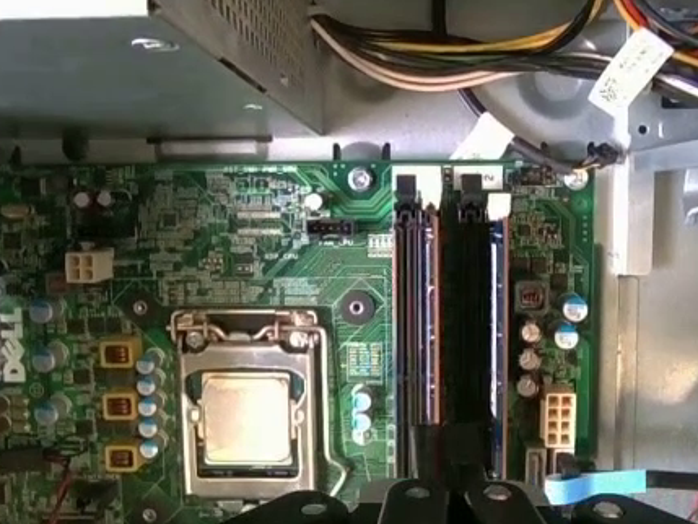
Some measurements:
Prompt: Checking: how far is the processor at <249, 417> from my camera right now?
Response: 22.3 centimetres.

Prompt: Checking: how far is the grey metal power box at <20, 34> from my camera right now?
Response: 8.4 centimetres.

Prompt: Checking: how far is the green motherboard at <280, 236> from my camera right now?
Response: 22.1 centimetres.

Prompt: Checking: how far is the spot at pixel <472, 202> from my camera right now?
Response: 19.8 centimetres.

